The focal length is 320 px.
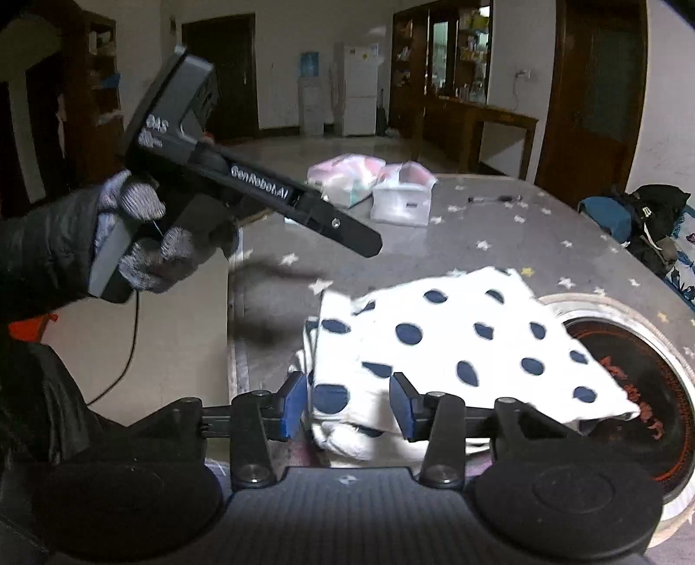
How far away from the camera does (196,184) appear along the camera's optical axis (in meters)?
0.169

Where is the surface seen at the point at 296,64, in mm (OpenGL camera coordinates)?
(-740, 3463, -3762)

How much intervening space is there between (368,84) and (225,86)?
2.082 meters

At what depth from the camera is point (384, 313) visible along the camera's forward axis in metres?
0.246

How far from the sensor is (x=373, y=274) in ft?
1.210

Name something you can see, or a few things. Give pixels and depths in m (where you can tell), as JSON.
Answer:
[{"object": "cloth", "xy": [461, 343], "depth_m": 0.229}, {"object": "round inset", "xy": [630, 370]}, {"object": "tabletop", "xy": [500, 226], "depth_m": 0.488}]

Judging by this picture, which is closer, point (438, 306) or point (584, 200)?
point (438, 306)

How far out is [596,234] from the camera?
0.505 metres

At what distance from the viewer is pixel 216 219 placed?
0.655 ft

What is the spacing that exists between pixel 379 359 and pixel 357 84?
15.581 feet

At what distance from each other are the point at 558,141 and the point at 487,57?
121.8cm

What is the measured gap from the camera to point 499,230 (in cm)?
47.7

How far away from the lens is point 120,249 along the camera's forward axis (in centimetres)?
17.6

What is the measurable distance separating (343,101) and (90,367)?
14.325 feet

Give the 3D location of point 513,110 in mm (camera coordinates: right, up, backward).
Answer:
(1537, 1776, -2329)

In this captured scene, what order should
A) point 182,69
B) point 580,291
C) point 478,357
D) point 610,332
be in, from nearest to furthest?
point 182,69, point 478,357, point 610,332, point 580,291

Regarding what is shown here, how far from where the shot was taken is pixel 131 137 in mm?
144

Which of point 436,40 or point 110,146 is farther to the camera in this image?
point 436,40
